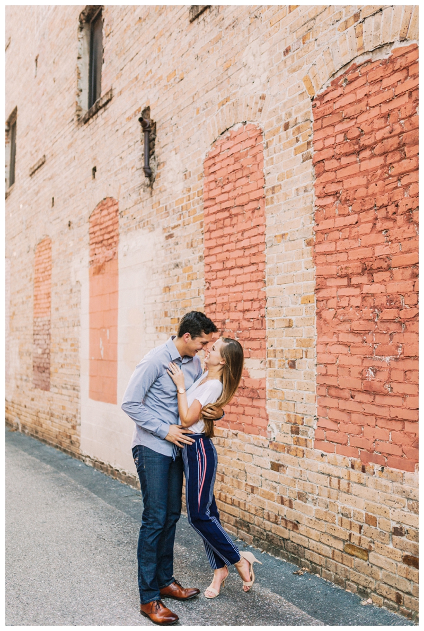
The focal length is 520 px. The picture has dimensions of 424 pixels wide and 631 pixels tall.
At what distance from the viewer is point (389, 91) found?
330 cm

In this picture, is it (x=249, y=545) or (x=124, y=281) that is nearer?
(x=249, y=545)

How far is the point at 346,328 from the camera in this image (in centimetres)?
358

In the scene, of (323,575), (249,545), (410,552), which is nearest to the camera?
(410,552)

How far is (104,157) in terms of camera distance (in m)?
7.33

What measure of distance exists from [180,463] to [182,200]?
3.02m

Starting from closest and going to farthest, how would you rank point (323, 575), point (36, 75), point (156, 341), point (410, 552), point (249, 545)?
point (410, 552), point (323, 575), point (249, 545), point (156, 341), point (36, 75)

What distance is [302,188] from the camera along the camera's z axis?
3.97 meters

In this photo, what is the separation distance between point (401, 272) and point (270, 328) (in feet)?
4.39

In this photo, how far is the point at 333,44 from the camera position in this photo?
12.1 ft

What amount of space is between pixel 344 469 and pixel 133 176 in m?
4.50

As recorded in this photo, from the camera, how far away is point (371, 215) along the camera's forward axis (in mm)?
3420

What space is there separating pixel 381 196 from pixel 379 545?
86.6 inches

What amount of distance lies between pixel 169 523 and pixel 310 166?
2.72m

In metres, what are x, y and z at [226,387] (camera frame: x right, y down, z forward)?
(0.09, 0.45, 3.30)

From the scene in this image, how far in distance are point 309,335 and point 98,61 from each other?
6.38 meters

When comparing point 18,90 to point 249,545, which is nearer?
point 249,545

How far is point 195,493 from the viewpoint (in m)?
3.30

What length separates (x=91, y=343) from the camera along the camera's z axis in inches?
302

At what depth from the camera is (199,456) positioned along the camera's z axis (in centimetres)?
331

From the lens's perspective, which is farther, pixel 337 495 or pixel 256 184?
pixel 256 184

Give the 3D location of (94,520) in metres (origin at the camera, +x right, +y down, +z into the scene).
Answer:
(-1.14, 1.99, 5.07)

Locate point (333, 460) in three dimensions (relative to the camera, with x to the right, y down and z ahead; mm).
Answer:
(849, 1016, 3654)
